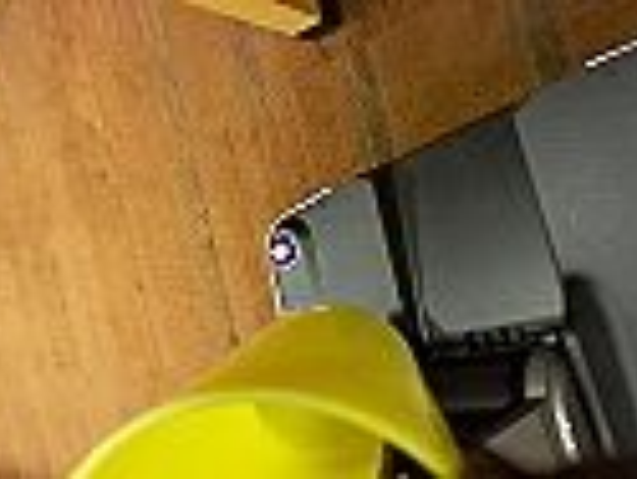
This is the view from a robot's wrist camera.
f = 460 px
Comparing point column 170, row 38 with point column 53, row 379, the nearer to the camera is point column 170, row 38.
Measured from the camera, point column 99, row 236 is 1.73m away.
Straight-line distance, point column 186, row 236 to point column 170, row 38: 0.54m.
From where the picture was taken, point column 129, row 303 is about 1.64m away.
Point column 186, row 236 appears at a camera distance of 1.36m.
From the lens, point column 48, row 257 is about 2.07m away.
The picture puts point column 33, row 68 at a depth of 1.94m.
